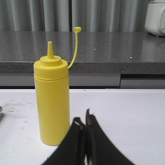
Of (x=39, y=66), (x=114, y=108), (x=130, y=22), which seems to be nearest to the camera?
(x=39, y=66)

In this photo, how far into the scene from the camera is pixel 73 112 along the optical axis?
1.570ft

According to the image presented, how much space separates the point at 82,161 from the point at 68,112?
0.285m

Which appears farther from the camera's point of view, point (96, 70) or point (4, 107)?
point (96, 70)

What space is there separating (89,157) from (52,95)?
244mm

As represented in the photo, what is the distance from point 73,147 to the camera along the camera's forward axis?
0.256 feet

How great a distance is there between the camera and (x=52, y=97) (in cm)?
32.4

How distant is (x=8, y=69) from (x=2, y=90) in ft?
0.256

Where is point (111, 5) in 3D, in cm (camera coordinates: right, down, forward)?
(17.1, -45.8, 109.0)

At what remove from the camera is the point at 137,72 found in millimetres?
580

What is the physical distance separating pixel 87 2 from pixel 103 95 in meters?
0.745

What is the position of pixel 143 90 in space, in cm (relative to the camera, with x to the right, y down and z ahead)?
(19.9, 2.6, 60.0)

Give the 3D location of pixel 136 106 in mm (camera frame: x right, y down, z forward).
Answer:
(149, 67, 507)

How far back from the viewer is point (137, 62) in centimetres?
56.9

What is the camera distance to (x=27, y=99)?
54.5 centimetres

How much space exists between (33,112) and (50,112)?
0.524 feet

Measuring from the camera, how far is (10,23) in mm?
1162

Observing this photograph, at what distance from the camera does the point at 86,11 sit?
1.123m

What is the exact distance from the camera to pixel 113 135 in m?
0.399

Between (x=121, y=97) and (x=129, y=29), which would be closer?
(x=121, y=97)

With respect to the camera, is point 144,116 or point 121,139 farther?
point 144,116

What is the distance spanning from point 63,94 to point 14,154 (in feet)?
0.492

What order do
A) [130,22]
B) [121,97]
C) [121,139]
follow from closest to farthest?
[121,139] < [121,97] < [130,22]
